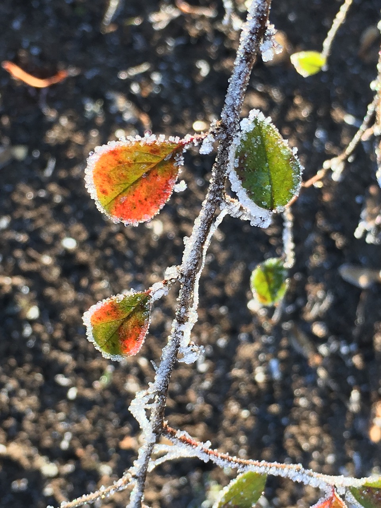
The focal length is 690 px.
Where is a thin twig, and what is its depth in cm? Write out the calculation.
Position in the image: (263, 465)
Endpoints: (163, 433), (361, 485)
Apparent size = sqrt((361 - 163)^2 + (485 - 433)^2) = 205 px
Actual size: about 3.6 cm
Depth = focal length * actual size / apparent size = 690 * 3.6 / 205 = 12.1 cm
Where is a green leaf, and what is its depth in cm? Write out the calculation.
Position in the image: (263, 165)
Endpoints: (251, 110), (276, 211)
Apparent size = sqrt((276 - 251)^2 + (211 - 110)^2) = 104 px
Actual size: about 1.5 cm
Depth = focal length * actual size / apparent size = 690 * 1.5 / 104 = 10.0 cm
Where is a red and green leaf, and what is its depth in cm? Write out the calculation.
Position in the image: (133, 177)
Endpoints: (95, 200), (183, 147)
Apparent size = sqrt((183 - 95)^2 + (200 - 147)^2) = 103 px
Actual size: about 1.5 cm
Depth = focal length * actual size / apparent size = 690 * 1.5 / 103 = 10.0 cm
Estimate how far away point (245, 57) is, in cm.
9.2
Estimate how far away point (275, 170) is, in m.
0.10
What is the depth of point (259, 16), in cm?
9.2
